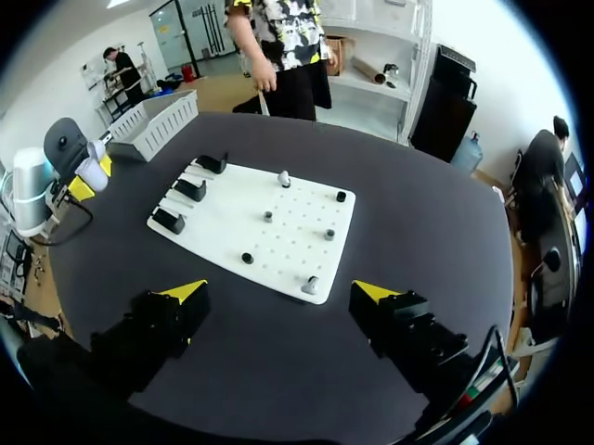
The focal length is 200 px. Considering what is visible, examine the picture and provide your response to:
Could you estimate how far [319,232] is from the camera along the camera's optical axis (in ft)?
0.792

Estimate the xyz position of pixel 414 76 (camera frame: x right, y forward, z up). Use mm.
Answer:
(960, 936, 1045)

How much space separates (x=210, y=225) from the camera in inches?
10.25

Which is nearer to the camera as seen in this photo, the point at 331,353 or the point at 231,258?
the point at 331,353

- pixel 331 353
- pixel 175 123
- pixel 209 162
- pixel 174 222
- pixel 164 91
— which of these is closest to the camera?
pixel 331 353

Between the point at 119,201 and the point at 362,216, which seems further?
the point at 119,201

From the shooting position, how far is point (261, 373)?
0.162 metres

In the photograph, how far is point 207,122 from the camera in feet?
1.437

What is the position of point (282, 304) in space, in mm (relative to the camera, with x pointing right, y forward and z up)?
(-3, 204, -99)

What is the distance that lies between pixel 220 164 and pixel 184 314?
10.49 inches

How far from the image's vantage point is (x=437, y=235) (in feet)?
0.741

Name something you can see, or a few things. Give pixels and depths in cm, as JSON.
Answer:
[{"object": "stands", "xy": [190, 188], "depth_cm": 27.5}]

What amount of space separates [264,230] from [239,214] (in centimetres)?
4.4

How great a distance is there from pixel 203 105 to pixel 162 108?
83.40 inches

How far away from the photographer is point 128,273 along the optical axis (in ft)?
0.764

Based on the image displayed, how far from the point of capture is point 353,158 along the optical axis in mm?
317

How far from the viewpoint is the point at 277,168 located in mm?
316

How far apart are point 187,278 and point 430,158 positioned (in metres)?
0.481
